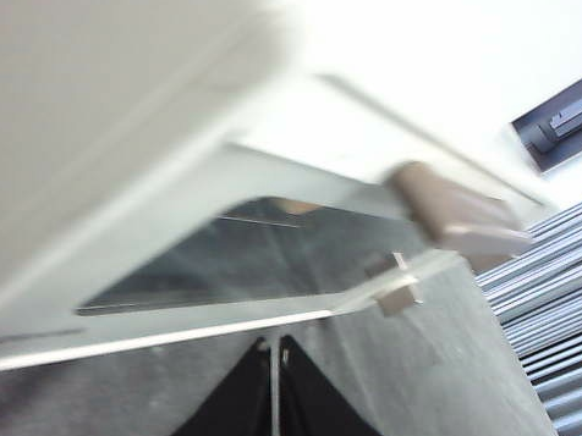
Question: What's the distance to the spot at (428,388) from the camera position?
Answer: The depth is 22.8 in.

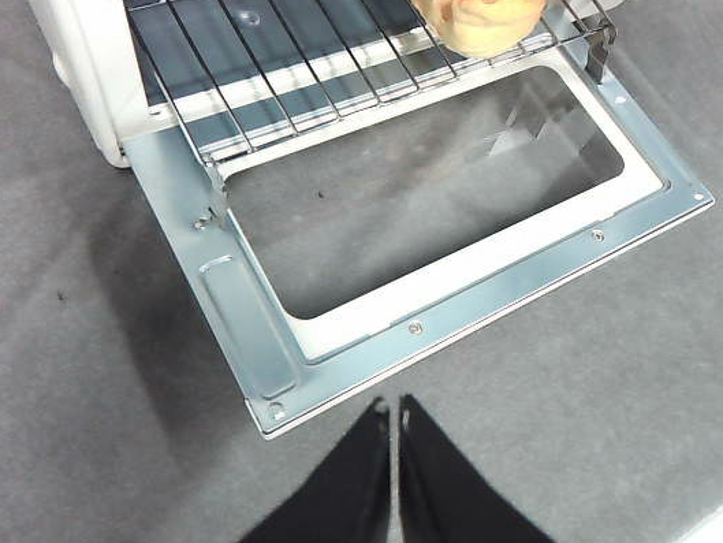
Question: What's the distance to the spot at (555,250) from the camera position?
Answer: The depth is 12.9 in.

